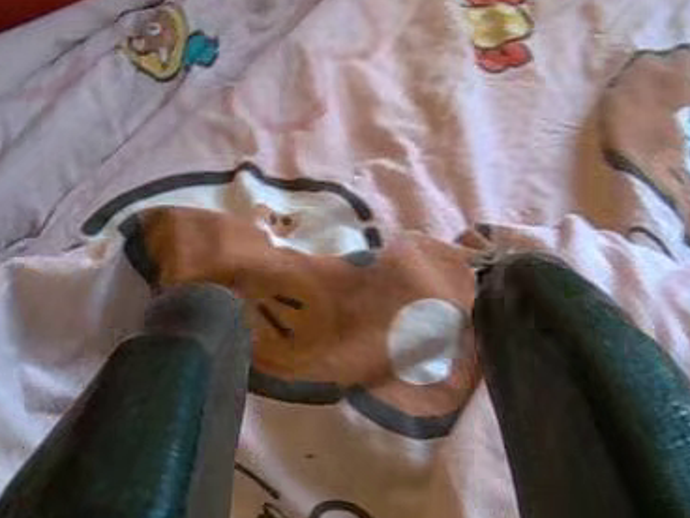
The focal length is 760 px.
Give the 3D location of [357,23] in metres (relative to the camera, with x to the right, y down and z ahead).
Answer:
(0.009, -0.188, 0.608)

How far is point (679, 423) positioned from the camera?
0.202ft

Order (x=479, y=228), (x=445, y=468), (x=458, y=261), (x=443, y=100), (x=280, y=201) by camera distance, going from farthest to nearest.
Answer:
(x=443, y=100) → (x=280, y=201) → (x=479, y=228) → (x=458, y=261) → (x=445, y=468)

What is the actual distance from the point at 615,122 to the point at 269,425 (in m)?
0.35

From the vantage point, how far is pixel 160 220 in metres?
0.33

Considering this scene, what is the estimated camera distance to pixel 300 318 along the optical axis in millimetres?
321

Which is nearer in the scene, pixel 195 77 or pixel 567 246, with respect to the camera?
pixel 567 246

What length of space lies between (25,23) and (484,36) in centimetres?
35.2

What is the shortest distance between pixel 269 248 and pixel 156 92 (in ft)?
0.84

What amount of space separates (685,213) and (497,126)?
138 millimetres

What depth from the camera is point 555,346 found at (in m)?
0.07

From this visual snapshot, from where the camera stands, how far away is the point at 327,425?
0.31m

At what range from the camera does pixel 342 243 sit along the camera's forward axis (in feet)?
1.48

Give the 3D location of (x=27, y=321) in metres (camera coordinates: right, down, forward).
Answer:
(-0.129, 0.026, 0.304)

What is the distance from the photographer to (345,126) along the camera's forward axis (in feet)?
1.75

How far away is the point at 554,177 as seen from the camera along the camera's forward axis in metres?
0.50

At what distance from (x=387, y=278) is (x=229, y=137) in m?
0.23

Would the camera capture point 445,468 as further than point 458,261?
No

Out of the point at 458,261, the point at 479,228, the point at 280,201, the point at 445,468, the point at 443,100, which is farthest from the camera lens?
the point at 443,100

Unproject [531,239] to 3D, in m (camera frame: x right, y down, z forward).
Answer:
(0.093, -0.010, 0.379)

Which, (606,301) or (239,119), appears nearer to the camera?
(606,301)

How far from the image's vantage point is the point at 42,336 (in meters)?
0.31

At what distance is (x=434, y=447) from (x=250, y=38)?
39.7 centimetres
